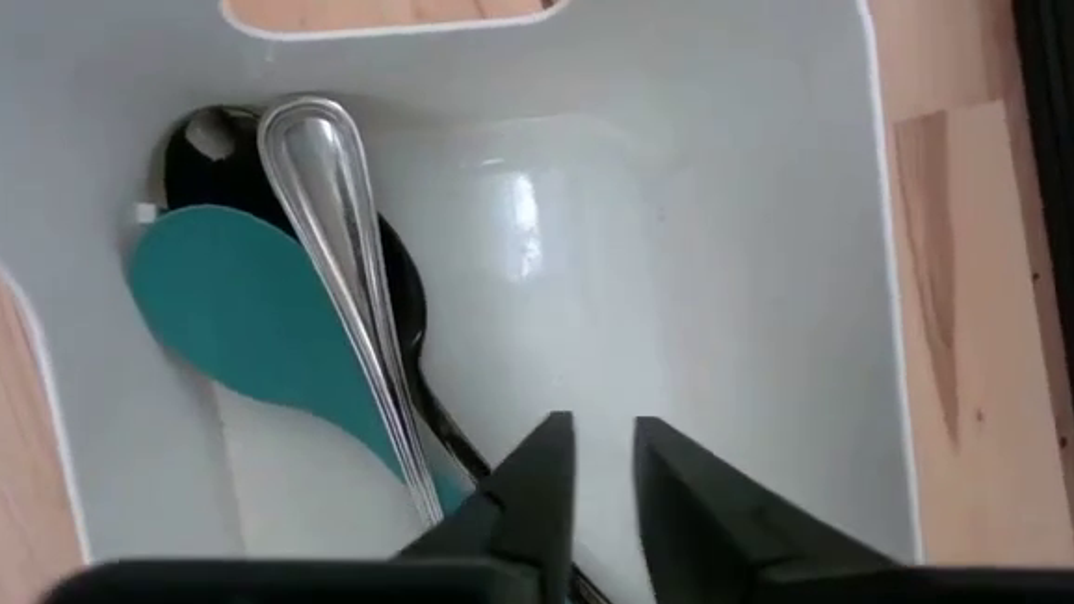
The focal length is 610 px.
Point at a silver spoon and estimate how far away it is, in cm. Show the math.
Pixel: (337, 205)
Opposite edges: (296, 97), (422, 517)
Apparent size = sqrt((422 - 296)^2 + (517 - 97)^2) = 438 px
Actual size ≈ 10.8 cm
Depth = focal length * actual size / apparent size = 610 * 10.8 / 438 = 15.0 cm
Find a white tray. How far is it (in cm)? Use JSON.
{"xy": [755, 279], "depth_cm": 17.8}
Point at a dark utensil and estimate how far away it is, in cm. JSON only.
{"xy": [207, 151], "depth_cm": 14.6}
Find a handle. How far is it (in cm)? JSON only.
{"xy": [588, 599], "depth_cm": 14.1}
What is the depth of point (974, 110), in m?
0.189
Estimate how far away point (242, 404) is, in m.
0.155
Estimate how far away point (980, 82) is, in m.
0.189
